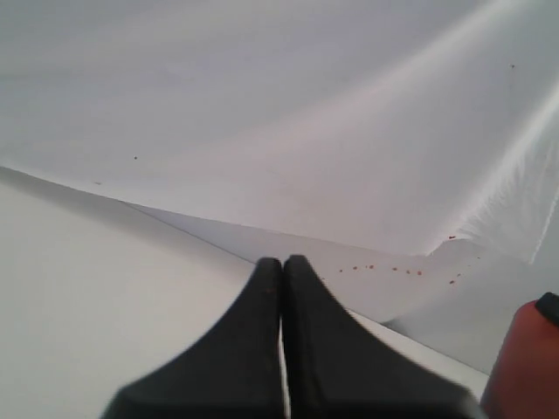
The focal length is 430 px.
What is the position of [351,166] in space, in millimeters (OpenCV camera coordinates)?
(103, -33, 604)

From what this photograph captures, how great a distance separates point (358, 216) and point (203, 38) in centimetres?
32.4

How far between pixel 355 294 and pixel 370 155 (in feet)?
0.90

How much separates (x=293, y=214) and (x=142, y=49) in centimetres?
30.0

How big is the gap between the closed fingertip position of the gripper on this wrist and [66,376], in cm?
33.3

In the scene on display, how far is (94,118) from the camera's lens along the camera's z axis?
0.58m

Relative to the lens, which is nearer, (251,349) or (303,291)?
(251,349)

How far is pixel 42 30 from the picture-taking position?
544 millimetres

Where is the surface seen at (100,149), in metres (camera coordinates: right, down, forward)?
(-0.240, -0.055, 0.587)

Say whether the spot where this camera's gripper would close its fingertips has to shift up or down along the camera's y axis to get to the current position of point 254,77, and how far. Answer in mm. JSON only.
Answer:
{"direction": "up", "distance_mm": 179}

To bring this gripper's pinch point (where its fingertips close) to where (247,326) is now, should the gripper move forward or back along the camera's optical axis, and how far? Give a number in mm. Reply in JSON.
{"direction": "back", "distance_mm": 41}

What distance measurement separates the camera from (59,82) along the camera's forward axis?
22.22 inches

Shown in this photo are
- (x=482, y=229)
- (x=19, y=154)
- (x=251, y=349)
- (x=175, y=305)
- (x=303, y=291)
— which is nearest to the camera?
(x=251, y=349)

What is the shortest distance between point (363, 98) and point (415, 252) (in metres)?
0.25

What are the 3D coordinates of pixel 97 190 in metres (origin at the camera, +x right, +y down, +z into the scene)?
(-0.250, 0.001, 0.599)

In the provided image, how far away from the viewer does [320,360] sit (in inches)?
2.61

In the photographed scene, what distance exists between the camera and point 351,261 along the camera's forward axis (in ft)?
2.36

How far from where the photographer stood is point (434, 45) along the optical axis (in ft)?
1.84

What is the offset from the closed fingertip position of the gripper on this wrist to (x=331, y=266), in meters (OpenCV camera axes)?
(0.089, 0.098, 0.606)

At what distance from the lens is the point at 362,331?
79mm

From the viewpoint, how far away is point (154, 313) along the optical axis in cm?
49.7

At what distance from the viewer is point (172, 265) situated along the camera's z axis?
1.982ft

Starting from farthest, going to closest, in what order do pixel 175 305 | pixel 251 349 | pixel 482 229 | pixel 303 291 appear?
1. pixel 482 229
2. pixel 175 305
3. pixel 303 291
4. pixel 251 349

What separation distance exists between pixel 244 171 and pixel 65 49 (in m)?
0.28

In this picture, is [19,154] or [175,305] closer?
[175,305]

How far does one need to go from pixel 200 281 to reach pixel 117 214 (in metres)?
0.17
